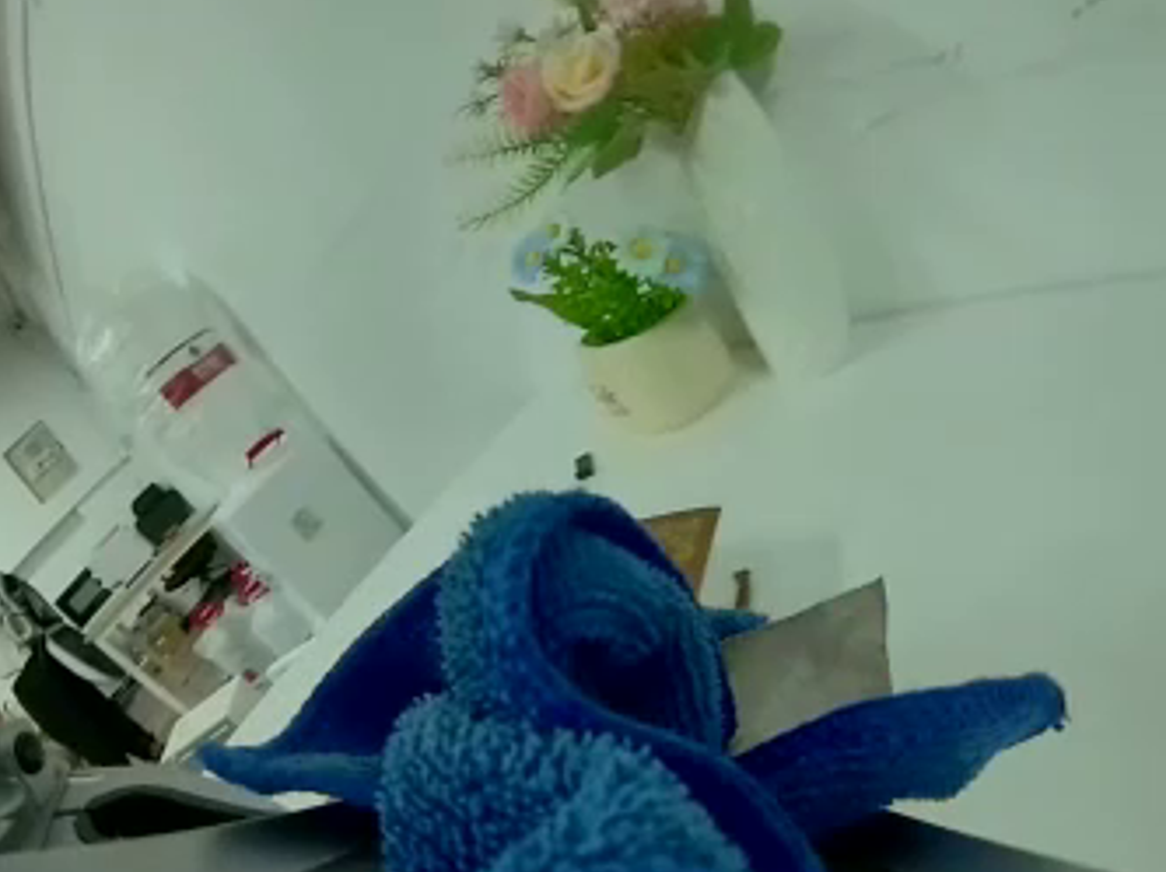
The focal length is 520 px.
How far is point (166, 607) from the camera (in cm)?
318.5
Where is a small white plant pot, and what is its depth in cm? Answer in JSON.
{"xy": [660, 379], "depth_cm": 37.8}
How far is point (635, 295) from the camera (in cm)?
34.7
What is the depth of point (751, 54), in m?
0.244
